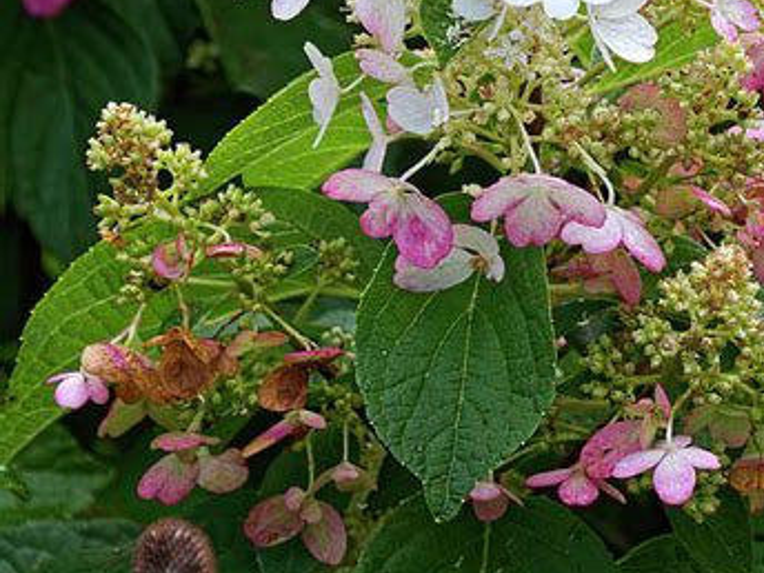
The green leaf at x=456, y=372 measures 4.7 centimeters across.
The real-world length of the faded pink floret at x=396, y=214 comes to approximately 3.2 centimeters.
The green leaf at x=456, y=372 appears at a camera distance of 83.1 centimeters.
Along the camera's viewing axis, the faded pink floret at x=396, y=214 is 83.0 centimeters out.
